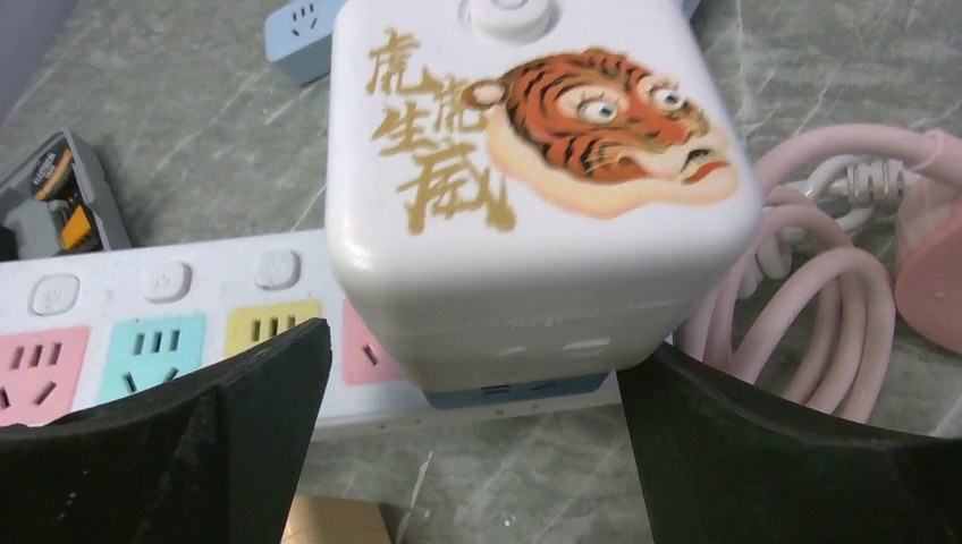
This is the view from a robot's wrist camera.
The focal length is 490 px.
The plug at pixel [298, 25] sits toward which compass direction, west or east, if this photo was taken with the camera level and looking south? -> east
If this photo were printed on thin paper and viewed from the printed side, on which side would the socket at pixel [154, 351] be: left or right? -> left
